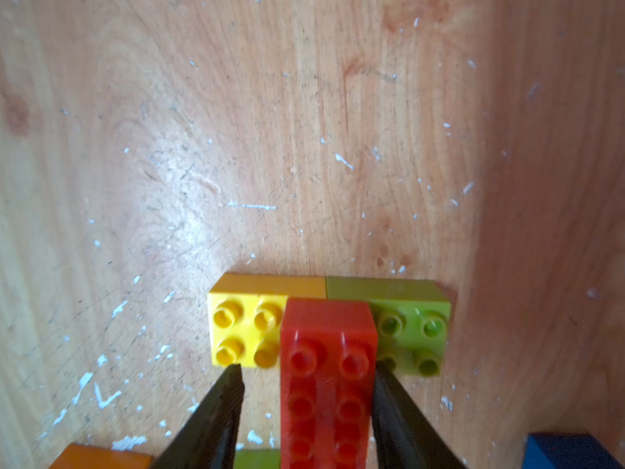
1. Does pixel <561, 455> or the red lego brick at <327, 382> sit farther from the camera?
pixel <561, 455>
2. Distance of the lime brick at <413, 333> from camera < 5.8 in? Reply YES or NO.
YES
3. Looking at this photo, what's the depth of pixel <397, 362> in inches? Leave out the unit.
4.2
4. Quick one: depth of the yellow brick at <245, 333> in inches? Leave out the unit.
4.3
